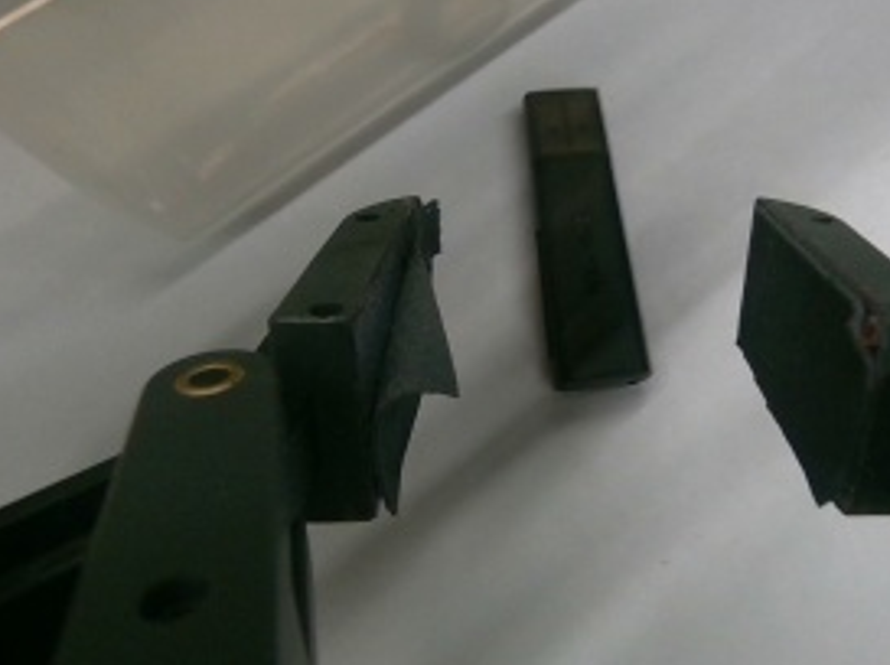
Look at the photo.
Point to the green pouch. I don't see a green pouch.
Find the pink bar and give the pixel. I can't find the pink bar in this picture.
